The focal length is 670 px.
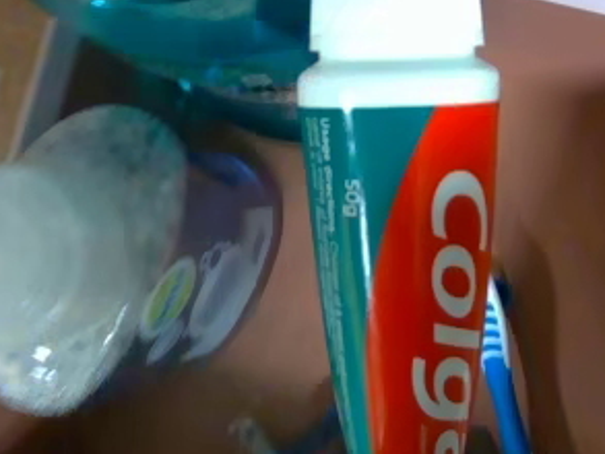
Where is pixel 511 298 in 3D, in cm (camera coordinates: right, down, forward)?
(7.7, 2.6, 24.1)

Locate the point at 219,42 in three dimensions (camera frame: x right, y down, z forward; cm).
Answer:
(-1.6, -3.7, 13.8)

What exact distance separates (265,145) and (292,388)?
3.75 inches

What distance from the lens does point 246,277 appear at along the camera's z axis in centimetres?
23.6

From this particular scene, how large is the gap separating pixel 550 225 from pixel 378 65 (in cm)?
19.2

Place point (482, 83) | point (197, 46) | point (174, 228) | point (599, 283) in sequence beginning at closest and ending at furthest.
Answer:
point (482, 83), point (197, 46), point (174, 228), point (599, 283)

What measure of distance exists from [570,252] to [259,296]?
0.118m

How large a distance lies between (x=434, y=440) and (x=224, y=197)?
0.142 metres

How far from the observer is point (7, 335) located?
0.151 m

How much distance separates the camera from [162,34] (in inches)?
5.47

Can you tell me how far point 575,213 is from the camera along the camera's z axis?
23.6cm

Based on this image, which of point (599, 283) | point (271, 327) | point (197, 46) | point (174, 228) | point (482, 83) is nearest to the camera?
point (482, 83)

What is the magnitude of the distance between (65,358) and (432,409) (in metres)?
0.121

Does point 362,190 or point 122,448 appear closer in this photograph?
point 362,190

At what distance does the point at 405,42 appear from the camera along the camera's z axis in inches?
2.63

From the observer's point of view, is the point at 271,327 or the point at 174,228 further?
the point at 271,327

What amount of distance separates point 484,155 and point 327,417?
0.205 metres

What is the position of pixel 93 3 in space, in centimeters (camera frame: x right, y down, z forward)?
(-3.9, -4.3, 13.2)

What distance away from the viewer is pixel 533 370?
0.237m

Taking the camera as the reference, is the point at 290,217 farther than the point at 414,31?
Yes

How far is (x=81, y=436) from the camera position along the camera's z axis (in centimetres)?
26.7

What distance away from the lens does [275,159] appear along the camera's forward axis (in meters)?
0.267

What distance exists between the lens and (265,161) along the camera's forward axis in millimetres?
267
